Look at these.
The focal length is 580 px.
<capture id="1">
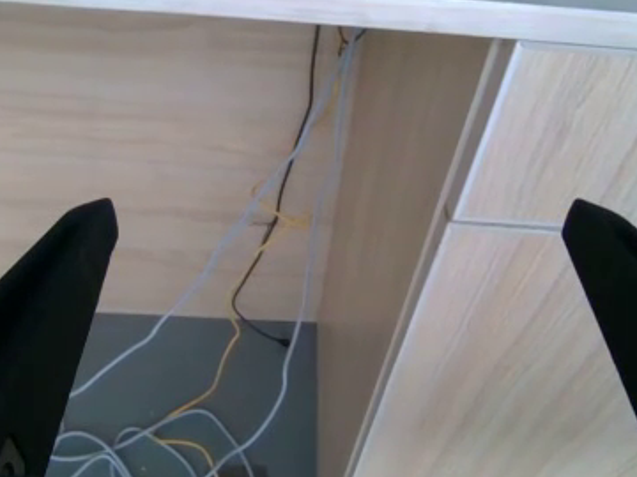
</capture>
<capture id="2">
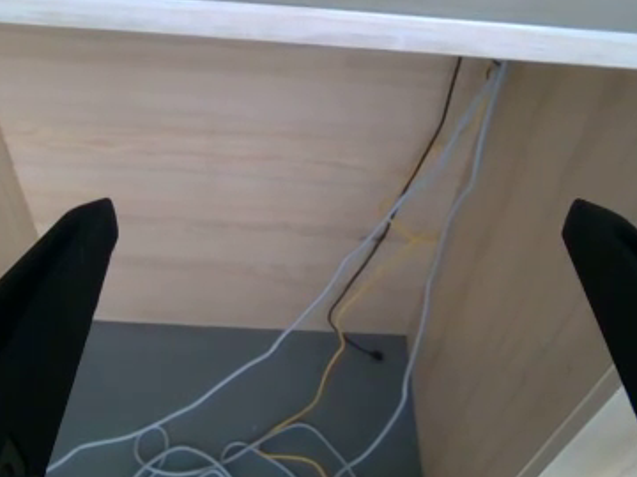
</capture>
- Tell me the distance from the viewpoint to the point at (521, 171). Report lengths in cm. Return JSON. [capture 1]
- {"value_cm": 34.8}
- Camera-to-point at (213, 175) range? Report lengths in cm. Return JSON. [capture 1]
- {"value_cm": 98.8}
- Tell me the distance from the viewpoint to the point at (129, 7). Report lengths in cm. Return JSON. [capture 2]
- {"value_cm": 26.0}
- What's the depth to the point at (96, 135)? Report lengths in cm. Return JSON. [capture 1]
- {"value_cm": 93.4}
